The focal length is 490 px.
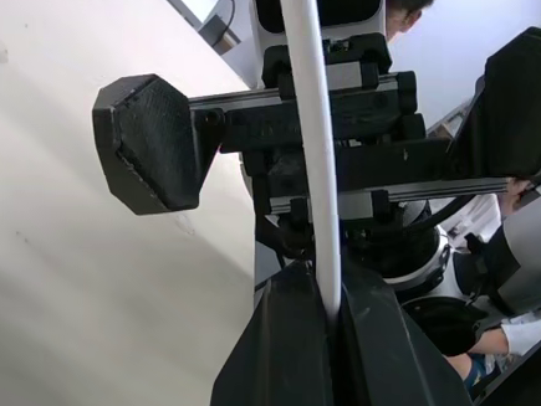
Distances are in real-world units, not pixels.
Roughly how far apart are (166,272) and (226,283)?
0.059 metres

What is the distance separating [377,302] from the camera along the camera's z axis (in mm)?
71

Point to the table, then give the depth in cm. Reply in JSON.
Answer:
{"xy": [32, 247], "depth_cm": 21.3}

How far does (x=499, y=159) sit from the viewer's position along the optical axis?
0.122 m

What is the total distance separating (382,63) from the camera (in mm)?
151

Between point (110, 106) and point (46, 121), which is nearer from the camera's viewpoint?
point (110, 106)

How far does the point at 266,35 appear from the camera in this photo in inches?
6.20

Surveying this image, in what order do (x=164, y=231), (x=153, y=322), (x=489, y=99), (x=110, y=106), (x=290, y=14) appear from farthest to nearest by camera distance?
(x=164, y=231) → (x=153, y=322) → (x=489, y=99) → (x=110, y=106) → (x=290, y=14)

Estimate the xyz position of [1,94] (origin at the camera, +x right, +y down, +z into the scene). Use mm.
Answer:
(-141, -56, 261)

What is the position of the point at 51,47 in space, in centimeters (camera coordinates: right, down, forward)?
(-14.6, -10.3, 33.4)

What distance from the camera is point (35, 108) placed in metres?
0.278

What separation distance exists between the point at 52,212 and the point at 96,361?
77mm

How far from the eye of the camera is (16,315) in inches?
7.33

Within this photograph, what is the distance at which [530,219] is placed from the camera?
300mm

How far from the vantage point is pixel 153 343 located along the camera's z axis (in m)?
0.235

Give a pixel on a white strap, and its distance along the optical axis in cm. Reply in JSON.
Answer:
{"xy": [306, 123], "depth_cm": 6.6}

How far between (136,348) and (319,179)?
18.4 centimetres

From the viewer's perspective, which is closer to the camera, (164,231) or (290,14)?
(290,14)
